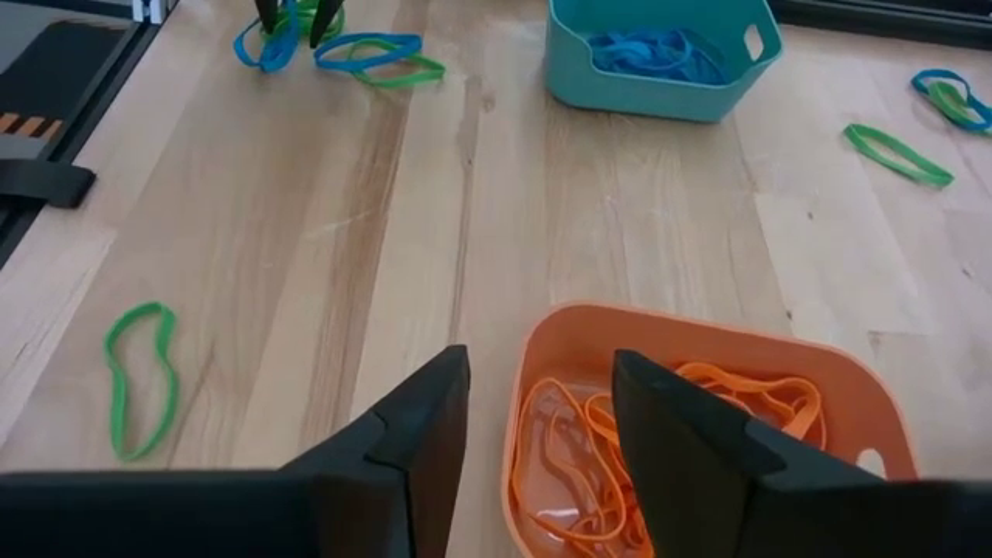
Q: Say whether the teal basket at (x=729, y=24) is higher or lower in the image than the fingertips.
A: The teal basket at (x=729, y=24) is higher in the image.
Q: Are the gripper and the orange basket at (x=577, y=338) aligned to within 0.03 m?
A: no
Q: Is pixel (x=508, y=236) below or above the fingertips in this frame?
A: In the frame, pixel (x=508, y=236) is above the fingertips.
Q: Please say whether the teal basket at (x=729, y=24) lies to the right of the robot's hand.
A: yes
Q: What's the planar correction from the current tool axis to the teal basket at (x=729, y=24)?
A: The sideways and vertical offset from the gripper's axis to the teal basket at (x=729, y=24) is 16.1 cm to the right and 10.6 cm up.
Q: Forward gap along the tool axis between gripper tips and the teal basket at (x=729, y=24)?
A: It's 32.0 cm.
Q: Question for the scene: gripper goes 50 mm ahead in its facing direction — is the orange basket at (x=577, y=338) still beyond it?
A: yes
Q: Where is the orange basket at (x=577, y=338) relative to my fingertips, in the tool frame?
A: Move 2.4 cm to the right, 4.5 cm down and 10.1 cm forward.
